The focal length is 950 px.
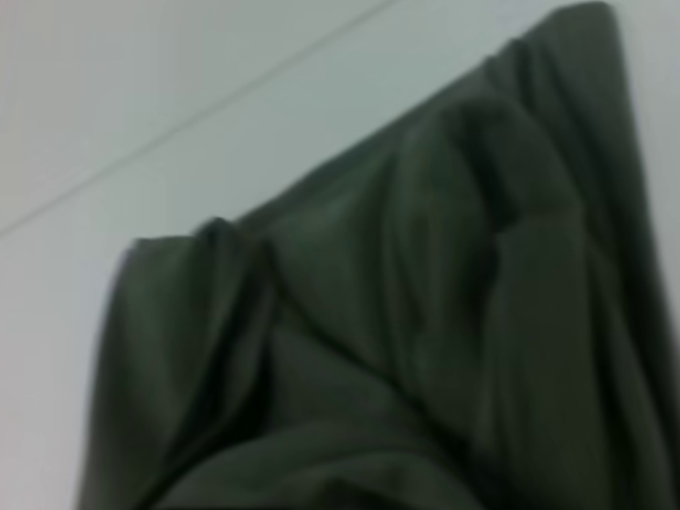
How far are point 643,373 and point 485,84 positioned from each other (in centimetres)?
13.2

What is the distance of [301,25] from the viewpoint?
45.0 cm

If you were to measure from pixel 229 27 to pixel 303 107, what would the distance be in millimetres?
111

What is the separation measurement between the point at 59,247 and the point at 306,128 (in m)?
0.226

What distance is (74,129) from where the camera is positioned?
62.3 centimetres

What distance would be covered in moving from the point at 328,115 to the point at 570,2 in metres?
0.123

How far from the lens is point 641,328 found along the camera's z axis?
0.825 ft

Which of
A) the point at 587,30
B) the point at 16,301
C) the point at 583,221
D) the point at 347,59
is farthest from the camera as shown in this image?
the point at 16,301

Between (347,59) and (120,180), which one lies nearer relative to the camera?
(347,59)

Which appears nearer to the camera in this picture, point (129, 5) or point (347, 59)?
point (347, 59)

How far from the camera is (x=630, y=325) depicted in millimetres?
252

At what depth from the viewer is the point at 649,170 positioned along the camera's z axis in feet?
0.887

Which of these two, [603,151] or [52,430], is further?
[52,430]

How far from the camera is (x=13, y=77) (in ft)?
2.490

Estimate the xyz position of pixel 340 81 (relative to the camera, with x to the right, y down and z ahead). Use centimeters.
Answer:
(0.0, -7.5, 40.8)

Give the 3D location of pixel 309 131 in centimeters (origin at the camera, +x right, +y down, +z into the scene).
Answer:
(-1.3, -5.4, 41.3)

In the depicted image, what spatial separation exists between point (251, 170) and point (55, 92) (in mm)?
296

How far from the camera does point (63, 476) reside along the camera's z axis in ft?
1.529

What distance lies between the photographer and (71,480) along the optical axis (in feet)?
1.497

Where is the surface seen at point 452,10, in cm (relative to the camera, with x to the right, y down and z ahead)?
(4.4, -9.5, 36.6)

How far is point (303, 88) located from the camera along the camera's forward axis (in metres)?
0.429

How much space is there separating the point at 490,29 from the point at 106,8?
1.296 feet

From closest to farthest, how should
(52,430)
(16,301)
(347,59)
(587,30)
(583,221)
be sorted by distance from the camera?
(583,221), (587,30), (347,59), (52,430), (16,301)
